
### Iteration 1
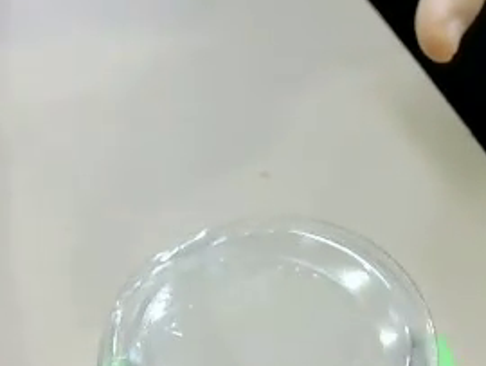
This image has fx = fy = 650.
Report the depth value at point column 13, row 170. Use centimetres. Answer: 28.8
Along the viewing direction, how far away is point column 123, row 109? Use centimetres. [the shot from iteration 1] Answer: 31.1

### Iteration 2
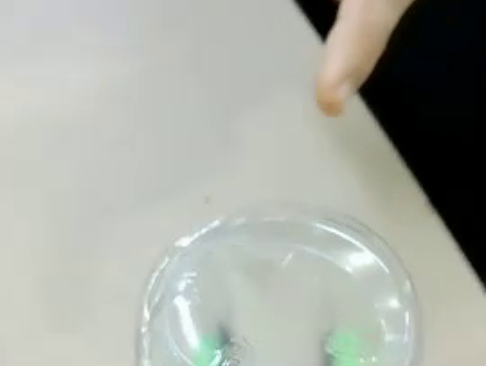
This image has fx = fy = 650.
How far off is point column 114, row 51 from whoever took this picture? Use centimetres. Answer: 38.2
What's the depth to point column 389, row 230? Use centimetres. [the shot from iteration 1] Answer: 24.9
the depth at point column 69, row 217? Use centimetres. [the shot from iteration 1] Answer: 26.6
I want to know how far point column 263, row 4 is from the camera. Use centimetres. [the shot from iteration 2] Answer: 40.6
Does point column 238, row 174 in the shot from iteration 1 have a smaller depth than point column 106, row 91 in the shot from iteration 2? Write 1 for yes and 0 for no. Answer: 1
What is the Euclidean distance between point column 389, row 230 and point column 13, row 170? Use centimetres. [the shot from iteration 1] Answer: 16.7
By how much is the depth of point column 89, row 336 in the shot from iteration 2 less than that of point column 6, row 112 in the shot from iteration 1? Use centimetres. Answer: 6.2
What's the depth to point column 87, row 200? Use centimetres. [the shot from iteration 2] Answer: 30.4
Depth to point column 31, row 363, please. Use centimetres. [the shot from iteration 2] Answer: 24.8
